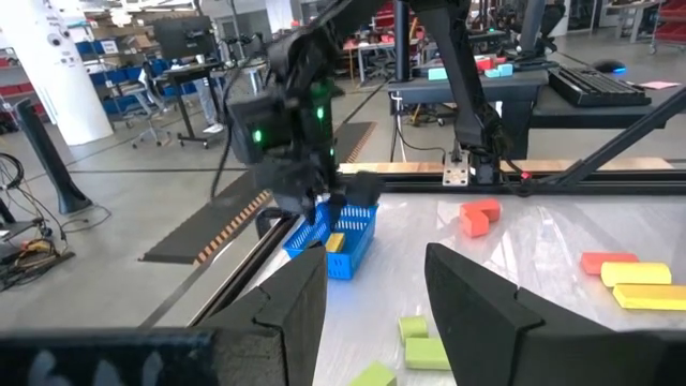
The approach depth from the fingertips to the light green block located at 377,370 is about 181mm.
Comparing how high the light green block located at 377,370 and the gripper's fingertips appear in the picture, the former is lower.
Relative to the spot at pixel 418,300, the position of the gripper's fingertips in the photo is higher.
